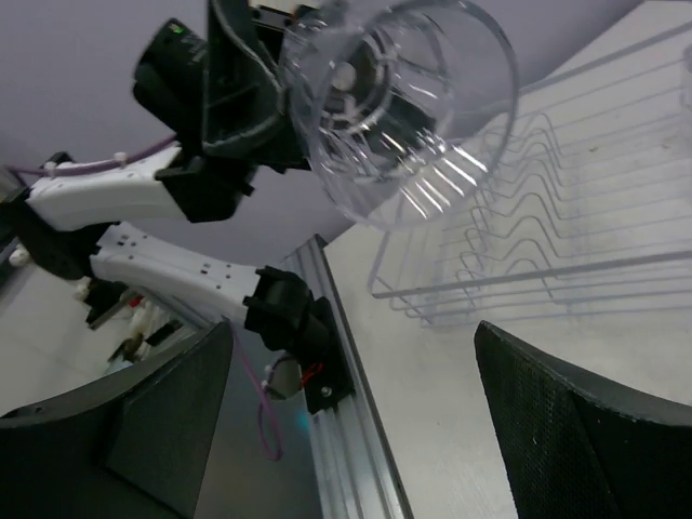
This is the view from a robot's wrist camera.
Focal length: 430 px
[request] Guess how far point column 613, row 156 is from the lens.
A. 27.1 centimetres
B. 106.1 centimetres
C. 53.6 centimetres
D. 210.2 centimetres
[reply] C. 53.6 centimetres
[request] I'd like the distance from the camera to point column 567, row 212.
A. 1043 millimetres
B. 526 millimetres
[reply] B. 526 millimetres
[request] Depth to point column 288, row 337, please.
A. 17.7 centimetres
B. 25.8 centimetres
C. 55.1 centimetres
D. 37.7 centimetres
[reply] C. 55.1 centimetres
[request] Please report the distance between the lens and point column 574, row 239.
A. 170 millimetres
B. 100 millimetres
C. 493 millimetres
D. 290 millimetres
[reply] C. 493 millimetres
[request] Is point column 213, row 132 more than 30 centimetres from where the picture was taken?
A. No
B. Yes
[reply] A. No
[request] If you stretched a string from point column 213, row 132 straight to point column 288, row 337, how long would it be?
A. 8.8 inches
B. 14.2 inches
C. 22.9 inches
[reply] B. 14.2 inches
